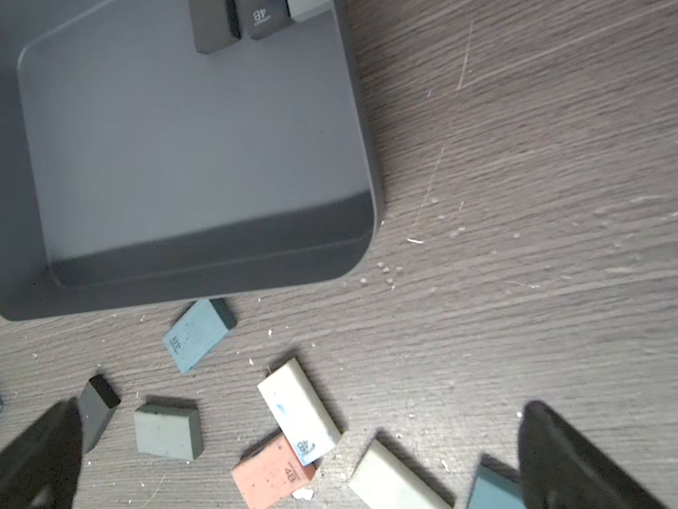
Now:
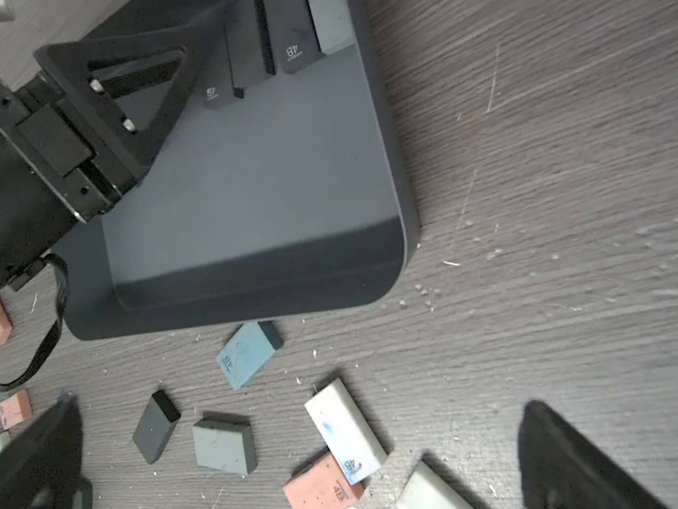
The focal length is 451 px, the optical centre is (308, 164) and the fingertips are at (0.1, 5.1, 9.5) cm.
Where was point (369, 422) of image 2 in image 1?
[324, 402]
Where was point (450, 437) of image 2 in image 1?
[405, 414]
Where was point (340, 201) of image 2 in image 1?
[305, 175]
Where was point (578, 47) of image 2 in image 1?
[549, 28]
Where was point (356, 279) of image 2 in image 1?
[318, 256]
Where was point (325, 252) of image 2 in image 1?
[286, 228]
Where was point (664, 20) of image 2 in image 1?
[631, 6]
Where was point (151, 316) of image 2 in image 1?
[90, 295]
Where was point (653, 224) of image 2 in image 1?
[610, 205]
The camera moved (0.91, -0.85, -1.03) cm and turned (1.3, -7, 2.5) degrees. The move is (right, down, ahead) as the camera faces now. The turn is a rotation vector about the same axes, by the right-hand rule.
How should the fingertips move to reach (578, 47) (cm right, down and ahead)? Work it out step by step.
In image 1: (549, 28)
Lens distortion: small
Corrected for the turn = (549, 28) rotated by (-1.3, 7, -2.5) degrees = (616, 17)
Parallax in x = 616 - 578 = 38 px
Pixels from centre = 616 - 308 = 308 px
Depth = (focal length · move right - pixels from centre · move ahead) / parallax = (451 · 0.91 - 308 · (-1.03)) / 38 = (410.41 - (-317.24)) / 38 = 727.65 / 38 = 19.1 cm
Right of the camera ≈ 11.5 cm
Down from the camera ≈ -4.7 cm
Offset = (right, down, depth) - fingertips = (11.5, -4.7, 19.1) - (0.1, 5.1, 9.5) = (11.4, -9.8, 9.6) cm
Would the fingertips close on that exact spot? no
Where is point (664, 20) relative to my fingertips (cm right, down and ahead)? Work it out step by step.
In image 1: (631, 6)
Lens distortion: small
Corrected for the turn = (631, 6) rotated by (-1.3, 7, -2.5) degrees = (711, -15)
Parallax in x = 711 - 664 = 47 px
Pixels from centre = 711 - 308 = 403 px
Depth = (focal length · move right - pixels from centre · move ahead) / parallax = (451 · 0.91 - 403 · (-1.03)) / 47 = (410.41 - (-415.09)) / 47 = 825.5 / 47 = 17.6 cm
Right of the camera ≈ 13.9 cm
Down from the camera ≈ -5.3 cm
Offset = (right, down, depth) - fingertips = (13.9, -5.3, 17.6) - (0.1, 5.1, 9.5) = (13.8, -10.4, 8.1) cm
Would the fingertips close on that exact spot? no
